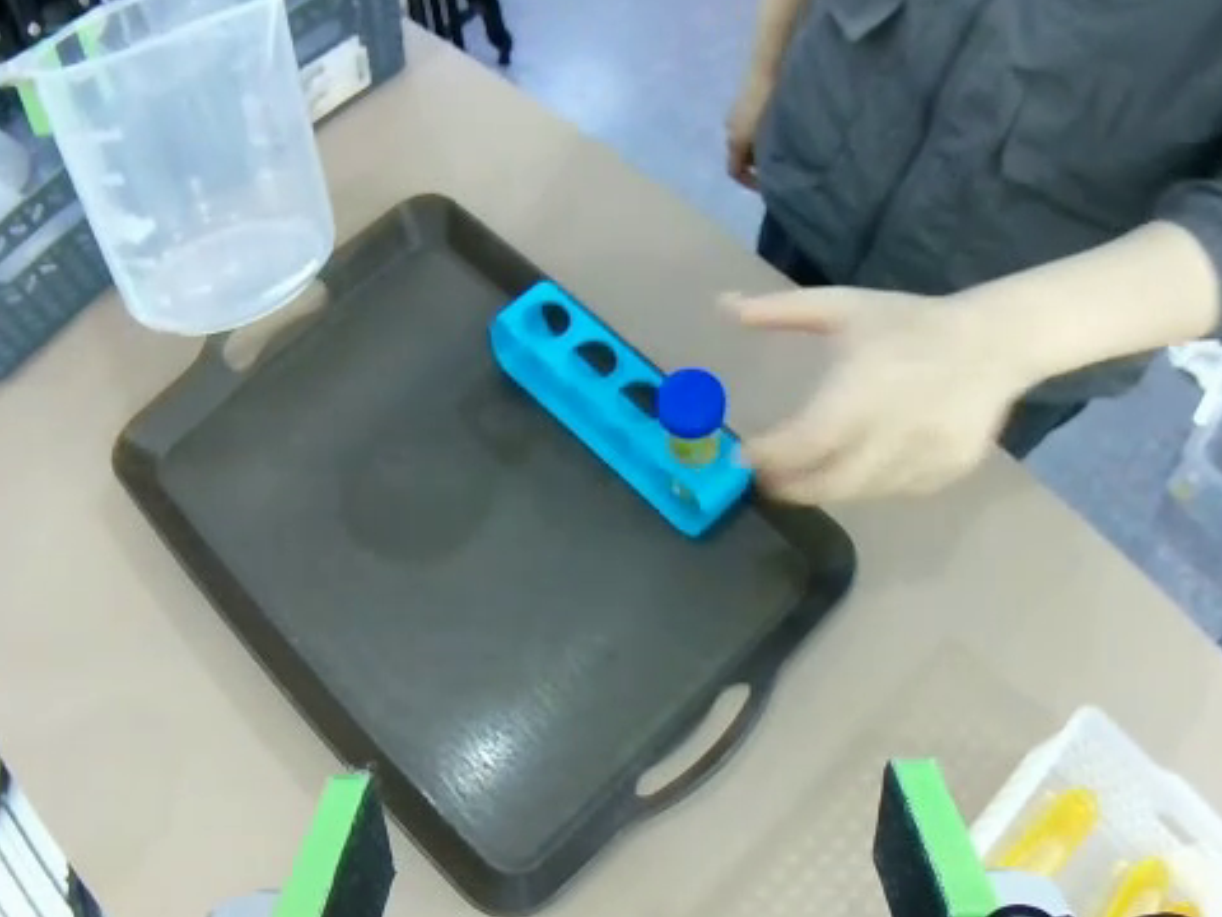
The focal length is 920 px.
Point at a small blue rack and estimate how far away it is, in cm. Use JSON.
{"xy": [558, 350], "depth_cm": 51.4}
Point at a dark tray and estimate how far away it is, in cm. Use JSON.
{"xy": [492, 625], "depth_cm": 51.5}
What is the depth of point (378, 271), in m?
0.603
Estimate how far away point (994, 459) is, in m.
0.561
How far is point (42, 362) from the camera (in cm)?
58.6
